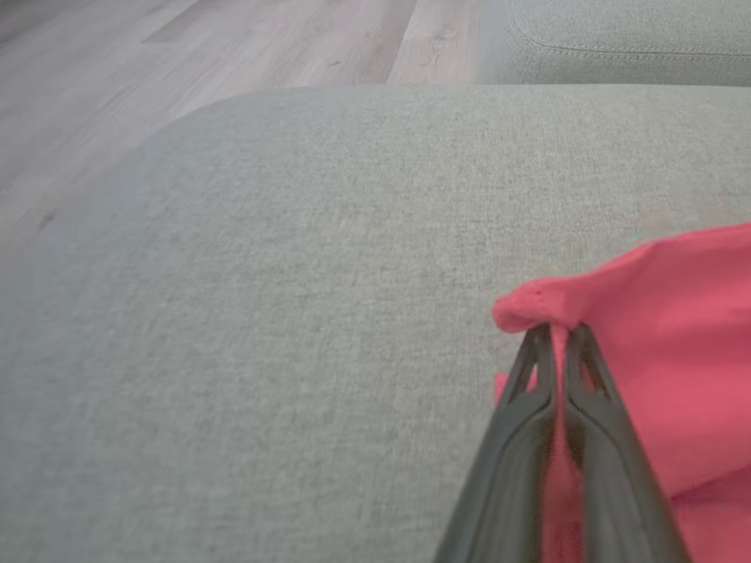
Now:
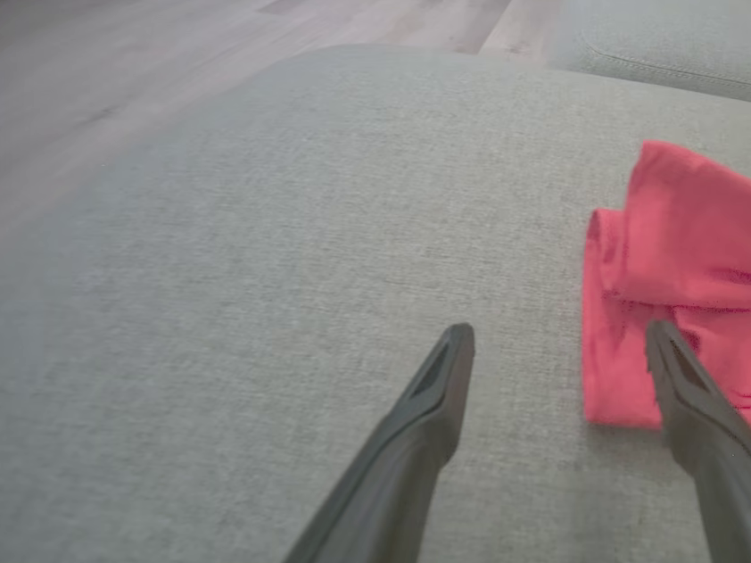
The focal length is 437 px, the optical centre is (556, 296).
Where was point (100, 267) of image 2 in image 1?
out of view
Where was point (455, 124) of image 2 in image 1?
[381, 224]
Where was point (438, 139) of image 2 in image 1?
[360, 261]
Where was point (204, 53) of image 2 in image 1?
[91, 103]
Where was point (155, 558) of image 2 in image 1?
out of view
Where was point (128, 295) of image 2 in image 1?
out of view
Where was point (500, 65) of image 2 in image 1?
[428, 101]
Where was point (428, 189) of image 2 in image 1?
[358, 369]
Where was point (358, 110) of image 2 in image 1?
[238, 226]
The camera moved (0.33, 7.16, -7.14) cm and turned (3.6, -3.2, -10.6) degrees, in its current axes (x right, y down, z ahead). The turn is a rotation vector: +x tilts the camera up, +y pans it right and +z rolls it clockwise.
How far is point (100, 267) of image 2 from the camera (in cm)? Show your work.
In image 1: out of view, so can't triangulate
Depth by eye ≈ 16.3 cm
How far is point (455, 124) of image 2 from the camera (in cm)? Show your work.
In image 1: (381, 224)
Lens distortion: small
Corrected for the turn = (381, 224) rotated by (-3.6, 3.2, 10.6) degrees = (423, 225)
Parallax in y = 225 - 124 = 101 px
Pixels from centre = 225 - 296 = -71 px
Depth = (focal length × move down - pixels from centre × move ahead) / parallax = (437 × 7.16 - (-71) × (-7.14)) / 101 = (3128.92 - 506.94) / 101 = 2621.98 / 101 = 26.0 cm
